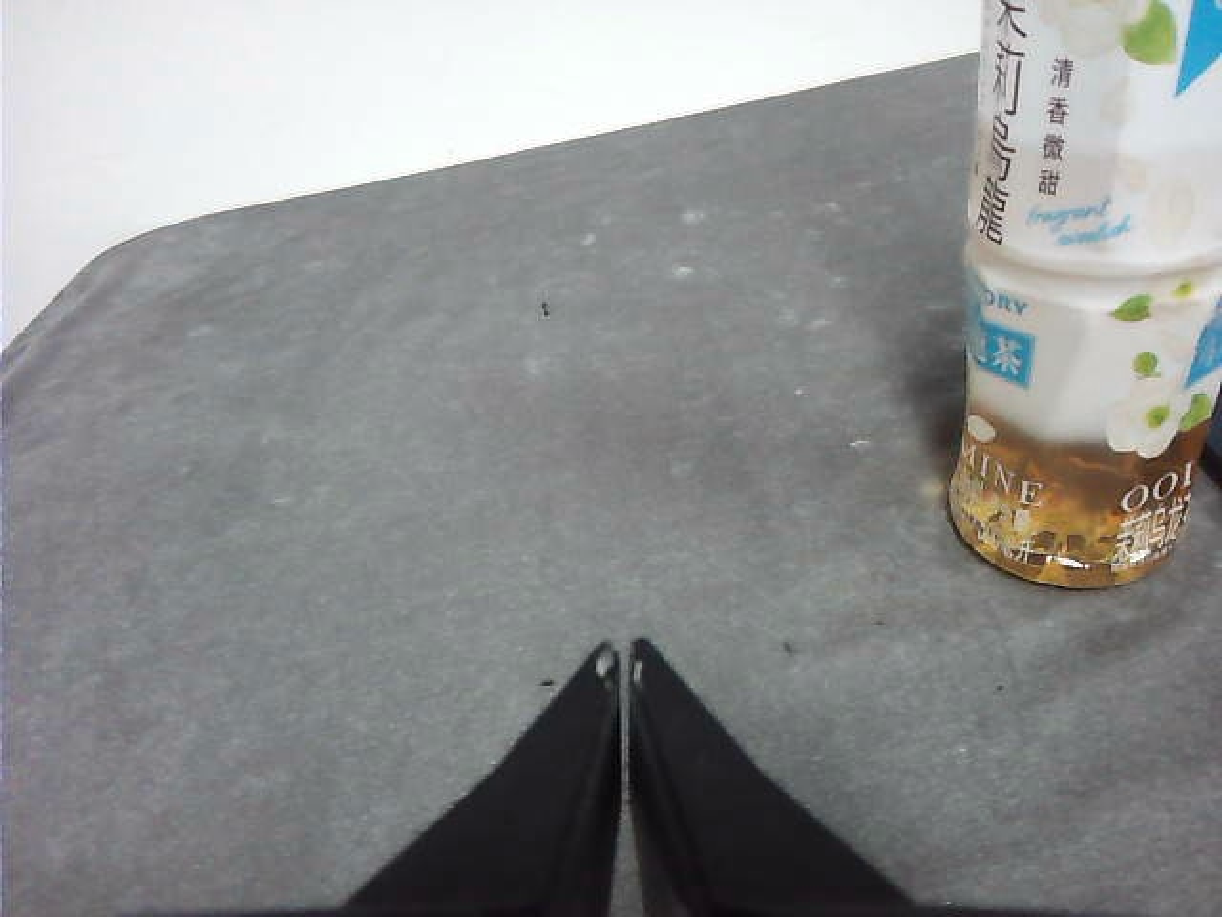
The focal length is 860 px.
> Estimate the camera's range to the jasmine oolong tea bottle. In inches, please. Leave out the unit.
7.9
